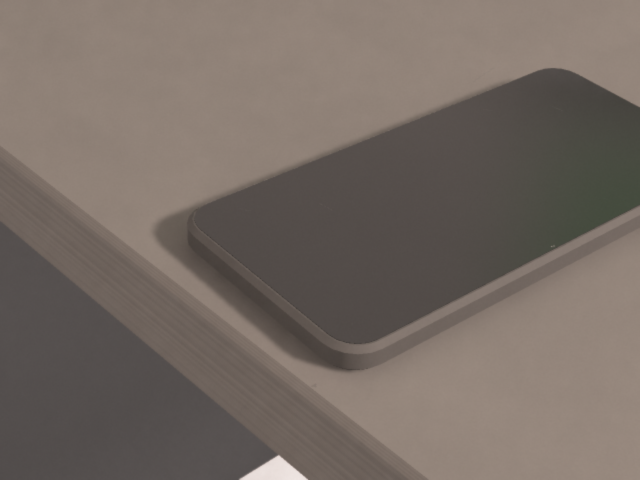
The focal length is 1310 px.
Which one is less deep in the scene, pixel (191, 443) or pixel (335, 275)?
A: pixel (191, 443) B: pixel (335, 275)
B
Along the viewing direction, how far away is pixel (119, 122)?
A: 10.1 in B: 16.1 in C: 6.4 in
B
What distance is the phone near (431, 216) from the camera at?
A: 7.0 in B: 14.2 in
B
